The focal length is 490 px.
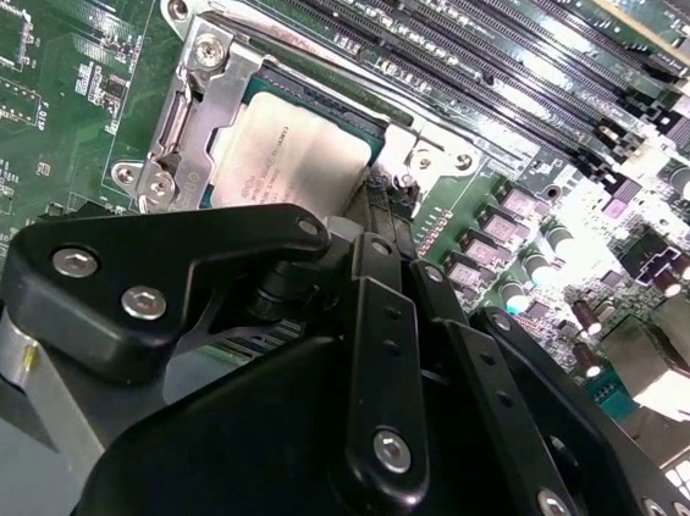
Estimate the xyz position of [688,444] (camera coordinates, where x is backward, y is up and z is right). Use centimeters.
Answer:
(-17.0, -6.5, 11.9)

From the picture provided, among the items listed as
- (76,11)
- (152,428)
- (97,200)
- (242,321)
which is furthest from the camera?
(97,200)

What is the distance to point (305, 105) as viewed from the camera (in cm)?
13.9

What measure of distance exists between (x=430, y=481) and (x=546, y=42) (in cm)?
11.8

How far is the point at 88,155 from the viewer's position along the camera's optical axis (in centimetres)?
15.4

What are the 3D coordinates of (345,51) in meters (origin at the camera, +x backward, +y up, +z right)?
(-0.134, 0.058, 0.000)

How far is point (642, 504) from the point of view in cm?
7.9

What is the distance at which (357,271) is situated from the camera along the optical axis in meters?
0.106

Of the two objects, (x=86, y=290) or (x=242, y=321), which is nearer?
(x=86, y=290)

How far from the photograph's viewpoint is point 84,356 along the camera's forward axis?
0.224 feet

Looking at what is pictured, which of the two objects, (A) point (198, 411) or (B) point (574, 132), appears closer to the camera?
(A) point (198, 411)

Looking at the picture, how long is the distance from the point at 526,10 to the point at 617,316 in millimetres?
118

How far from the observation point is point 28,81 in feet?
0.465

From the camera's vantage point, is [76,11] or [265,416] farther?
[76,11]

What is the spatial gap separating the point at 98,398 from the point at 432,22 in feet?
0.390

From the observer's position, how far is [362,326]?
0.084m

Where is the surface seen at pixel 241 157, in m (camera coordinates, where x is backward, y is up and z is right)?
(-0.145, 0.030, -0.031)

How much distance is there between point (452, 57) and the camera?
0.134 m

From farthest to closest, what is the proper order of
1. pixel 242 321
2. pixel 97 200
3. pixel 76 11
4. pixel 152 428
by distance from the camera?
pixel 97 200
pixel 76 11
pixel 242 321
pixel 152 428

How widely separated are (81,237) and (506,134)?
120mm

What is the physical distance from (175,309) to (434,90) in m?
0.101

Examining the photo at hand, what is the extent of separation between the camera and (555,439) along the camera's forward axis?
9.8 cm

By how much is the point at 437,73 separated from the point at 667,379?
125 millimetres
